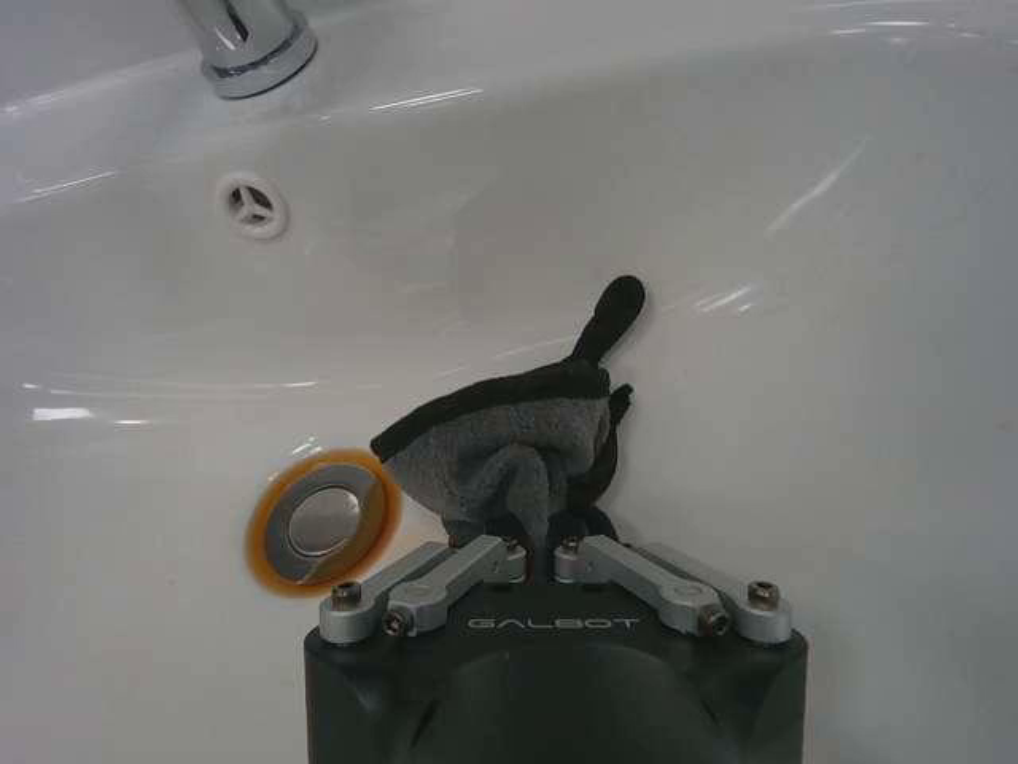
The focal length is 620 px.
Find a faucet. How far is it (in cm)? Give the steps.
Pixel: (247, 38)
Edge pixels: (199, 50), (315, 50)
Size in pixels = 315 − 199 = 116 px
Real size ≈ 4.6 cm
Distance = focal length × real size ÷ size in pixels = 620 × 4.6 ÷ 116 = 24.6 cm
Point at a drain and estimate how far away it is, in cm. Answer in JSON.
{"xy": [320, 516], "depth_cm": 27.8}
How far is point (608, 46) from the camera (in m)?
0.209
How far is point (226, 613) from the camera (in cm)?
26.0
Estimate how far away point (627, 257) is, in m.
0.241
